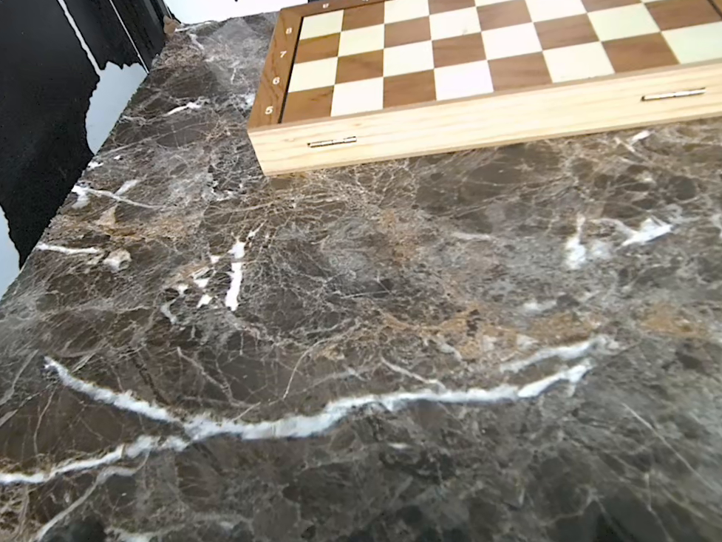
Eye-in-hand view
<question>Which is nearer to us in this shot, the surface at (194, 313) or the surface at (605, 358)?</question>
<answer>The nearer one is the surface at (605, 358).</answer>
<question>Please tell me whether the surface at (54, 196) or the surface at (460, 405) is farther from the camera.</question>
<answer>The surface at (54, 196) is the farther one.</answer>
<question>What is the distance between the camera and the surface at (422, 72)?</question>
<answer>I'd say 24.8 cm.</answer>
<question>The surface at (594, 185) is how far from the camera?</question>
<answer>Roughly 22.4 cm from the viewpoint.</answer>
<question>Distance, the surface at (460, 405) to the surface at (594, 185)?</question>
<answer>Roughly 11.5 cm.</answer>
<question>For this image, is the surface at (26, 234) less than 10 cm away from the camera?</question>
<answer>no</answer>
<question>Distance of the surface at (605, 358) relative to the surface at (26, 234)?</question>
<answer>Roughly 35.0 cm.</answer>
